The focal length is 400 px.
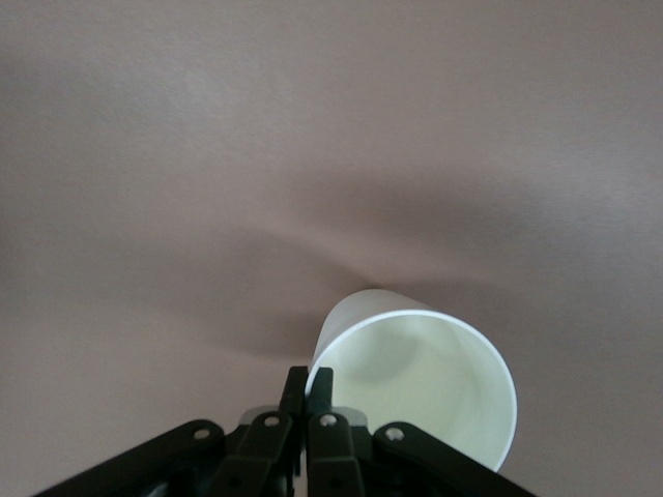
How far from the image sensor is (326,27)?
0.203 m

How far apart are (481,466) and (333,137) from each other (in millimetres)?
169

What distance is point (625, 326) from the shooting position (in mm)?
240

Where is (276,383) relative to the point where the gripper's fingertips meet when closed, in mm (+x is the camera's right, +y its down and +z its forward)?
(-27, 20, 87)

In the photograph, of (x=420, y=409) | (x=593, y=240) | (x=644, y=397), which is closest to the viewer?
(x=420, y=409)

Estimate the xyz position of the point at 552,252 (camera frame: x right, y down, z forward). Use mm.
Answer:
(125, -1, 230)

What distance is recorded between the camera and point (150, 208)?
0.226 metres

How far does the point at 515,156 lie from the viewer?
0.217 meters

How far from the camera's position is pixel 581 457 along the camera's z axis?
0.262 metres

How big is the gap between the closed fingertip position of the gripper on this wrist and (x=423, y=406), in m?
0.068

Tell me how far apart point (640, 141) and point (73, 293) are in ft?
1.096

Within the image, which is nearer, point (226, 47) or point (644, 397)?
point (226, 47)

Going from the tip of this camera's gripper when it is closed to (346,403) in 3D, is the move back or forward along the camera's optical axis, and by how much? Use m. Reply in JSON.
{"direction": "forward", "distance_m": 0.051}

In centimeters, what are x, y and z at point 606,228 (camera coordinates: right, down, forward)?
(15.4, -1.4, 22.6)

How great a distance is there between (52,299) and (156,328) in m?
0.065

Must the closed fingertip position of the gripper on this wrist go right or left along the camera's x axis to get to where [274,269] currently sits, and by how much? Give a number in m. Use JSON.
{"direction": "left", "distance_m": 0.025}

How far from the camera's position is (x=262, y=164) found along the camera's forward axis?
0.220 meters

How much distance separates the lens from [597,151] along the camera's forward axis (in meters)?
0.216

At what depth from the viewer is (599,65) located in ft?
0.675

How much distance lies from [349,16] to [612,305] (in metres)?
0.222

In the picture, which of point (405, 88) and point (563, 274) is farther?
point (563, 274)

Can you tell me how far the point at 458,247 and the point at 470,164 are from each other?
4.7 centimetres

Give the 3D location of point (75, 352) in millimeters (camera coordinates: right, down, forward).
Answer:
(-162, 62, 249)

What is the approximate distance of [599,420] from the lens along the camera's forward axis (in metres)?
0.256

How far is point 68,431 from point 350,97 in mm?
276

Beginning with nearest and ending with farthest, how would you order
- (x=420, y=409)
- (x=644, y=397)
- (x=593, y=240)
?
1. (x=420, y=409)
2. (x=593, y=240)
3. (x=644, y=397)
